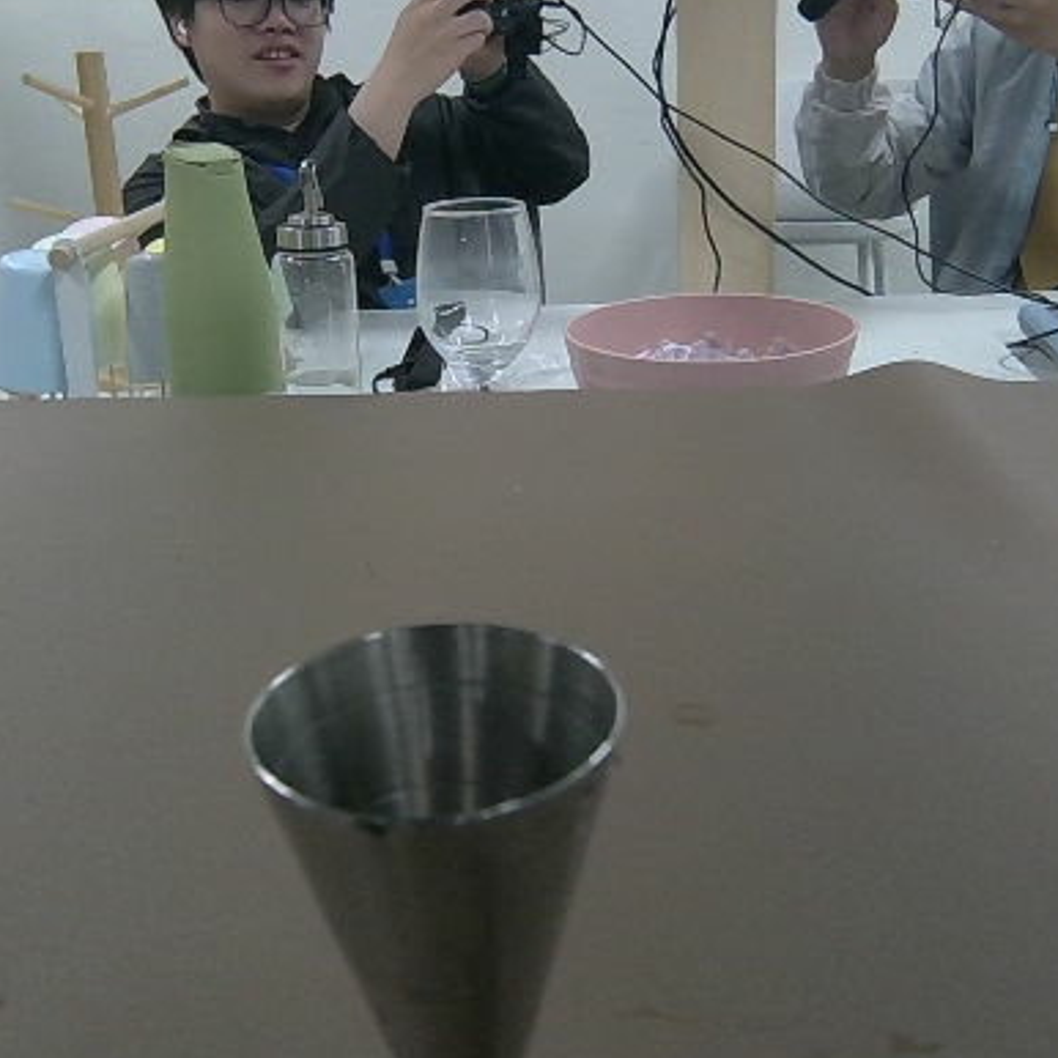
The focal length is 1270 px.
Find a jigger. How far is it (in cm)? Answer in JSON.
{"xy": [428, 757], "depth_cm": 18.1}
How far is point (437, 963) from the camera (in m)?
0.15
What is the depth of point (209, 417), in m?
0.69
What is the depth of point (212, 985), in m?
0.28
